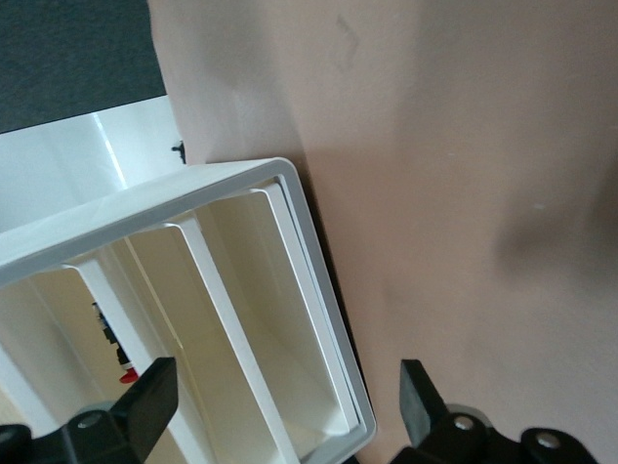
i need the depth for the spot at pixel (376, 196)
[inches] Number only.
8.7
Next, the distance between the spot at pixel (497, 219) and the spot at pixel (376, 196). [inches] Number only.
3.1
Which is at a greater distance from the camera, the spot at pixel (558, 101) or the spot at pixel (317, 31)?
spot at pixel (317, 31)
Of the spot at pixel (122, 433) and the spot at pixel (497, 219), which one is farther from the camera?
spot at pixel (497, 219)
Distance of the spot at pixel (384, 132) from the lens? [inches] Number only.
7.6
